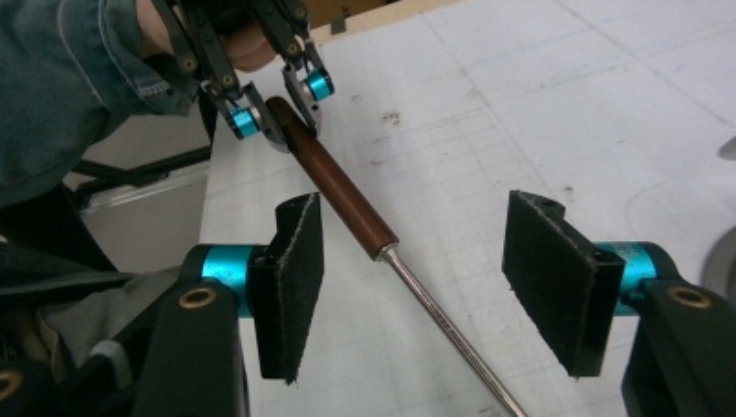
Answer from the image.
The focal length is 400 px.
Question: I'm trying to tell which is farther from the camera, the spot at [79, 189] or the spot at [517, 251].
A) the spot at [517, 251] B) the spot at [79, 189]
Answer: B

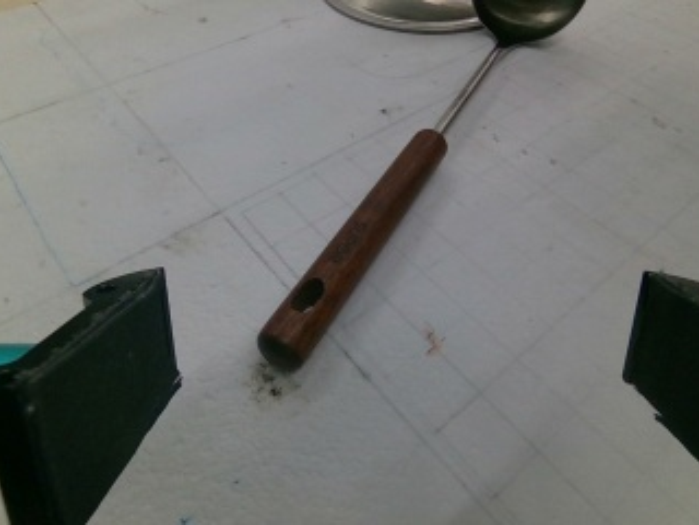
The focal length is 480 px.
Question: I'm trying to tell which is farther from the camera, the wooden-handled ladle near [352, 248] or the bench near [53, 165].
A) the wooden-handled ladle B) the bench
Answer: B

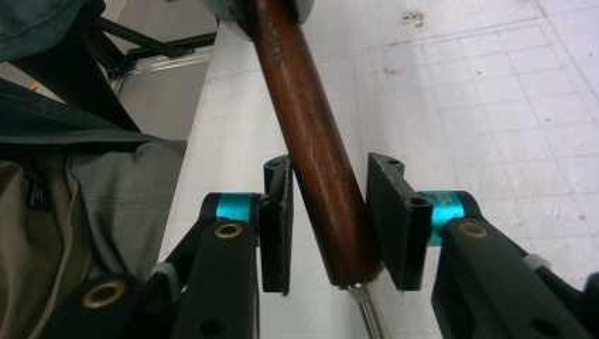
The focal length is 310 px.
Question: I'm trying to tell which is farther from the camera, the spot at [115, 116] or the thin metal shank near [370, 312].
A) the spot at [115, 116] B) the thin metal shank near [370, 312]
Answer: A

